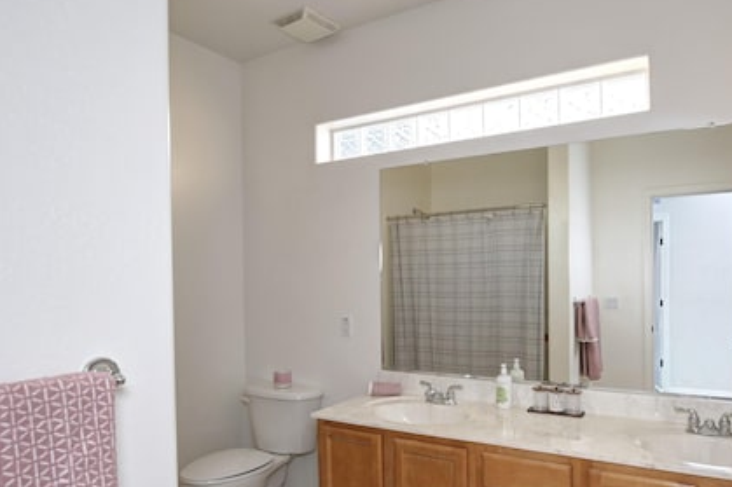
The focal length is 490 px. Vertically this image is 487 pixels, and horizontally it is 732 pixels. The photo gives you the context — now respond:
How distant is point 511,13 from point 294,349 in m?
2.29

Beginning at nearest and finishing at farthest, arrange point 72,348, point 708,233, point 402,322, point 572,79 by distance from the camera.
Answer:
point 72,348
point 708,233
point 572,79
point 402,322

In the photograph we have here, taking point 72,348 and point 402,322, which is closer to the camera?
point 72,348

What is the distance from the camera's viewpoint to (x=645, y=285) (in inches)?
81.8

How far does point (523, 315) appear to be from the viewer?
241cm

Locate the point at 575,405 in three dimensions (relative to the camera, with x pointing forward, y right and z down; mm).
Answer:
(2155, 981, 759)

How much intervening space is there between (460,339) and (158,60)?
6.31ft

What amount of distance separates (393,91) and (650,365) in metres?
1.96

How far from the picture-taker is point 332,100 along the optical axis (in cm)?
313

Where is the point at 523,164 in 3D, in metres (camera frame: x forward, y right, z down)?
(2.44, 0.79, -0.39)

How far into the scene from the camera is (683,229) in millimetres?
2001

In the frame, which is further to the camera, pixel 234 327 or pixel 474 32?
pixel 234 327

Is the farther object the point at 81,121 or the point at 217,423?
the point at 217,423

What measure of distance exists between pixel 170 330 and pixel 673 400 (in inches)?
77.5

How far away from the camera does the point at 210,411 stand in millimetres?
3181

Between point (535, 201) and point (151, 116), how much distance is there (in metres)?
1.76

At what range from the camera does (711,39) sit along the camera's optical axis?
6.50 ft

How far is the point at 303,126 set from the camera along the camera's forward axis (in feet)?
10.7

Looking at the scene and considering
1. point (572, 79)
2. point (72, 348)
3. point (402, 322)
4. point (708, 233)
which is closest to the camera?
point (72, 348)

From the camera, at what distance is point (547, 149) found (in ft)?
7.75

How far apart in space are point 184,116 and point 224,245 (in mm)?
820

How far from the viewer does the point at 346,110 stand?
3.06 metres

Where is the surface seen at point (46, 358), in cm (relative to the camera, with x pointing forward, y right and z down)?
(109, -66, 25)
